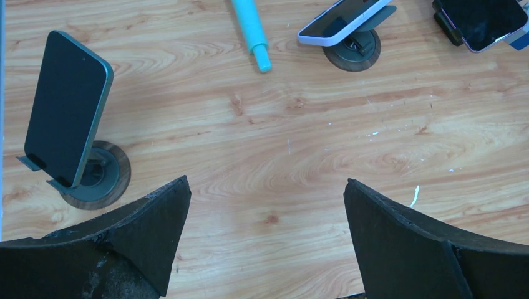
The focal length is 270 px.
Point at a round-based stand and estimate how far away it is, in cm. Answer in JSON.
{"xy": [105, 179], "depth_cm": 35.2}
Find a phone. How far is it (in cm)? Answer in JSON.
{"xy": [76, 77], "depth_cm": 24.0}
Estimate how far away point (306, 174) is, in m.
0.383
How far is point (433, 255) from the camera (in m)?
0.071
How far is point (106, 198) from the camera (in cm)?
35.1
